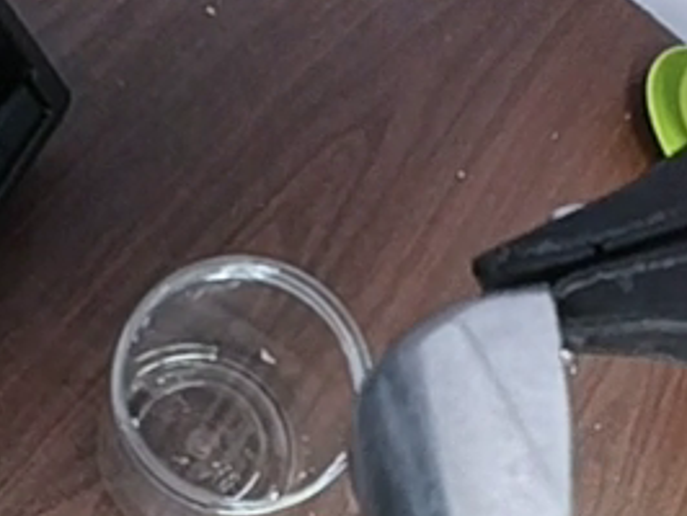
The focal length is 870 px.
If I'm looking through this camera, how far away is the spot at pixel (481, 457)?
A: 116 mm
B: 1074 mm
C: 512 mm
D: 244 mm

A

Measure the spot at pixel (373, 236) to the spot at pixel (507, 390), straight line.
A: 589 mm
B: 302 mm

B

How far is the spot at pixel (373, 236) from where the picture was taken?
A: 276 mm
B: 655 mm
C: 425 mm

C

Which is farther away in this picture, the spot at pixel (543, 457) or the spot at pixel (45, 463)?
A: the spot at pixel (543, 457)
B: the spot at pixel (45, 463)

B

